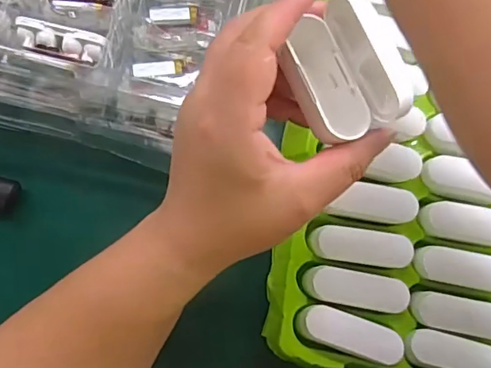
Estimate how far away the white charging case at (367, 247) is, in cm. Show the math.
Endpoints: (309, 238), (414, 254)
True span: about 7.4 cm
Span in pixels = sqrt((414 - 309)^2 + (254 - 238)^2) = 106 px
Focal length: about 490 px
Depth = focal length * true span / span in pixels = 490 * 7.4 / 106 = 34.2 cm
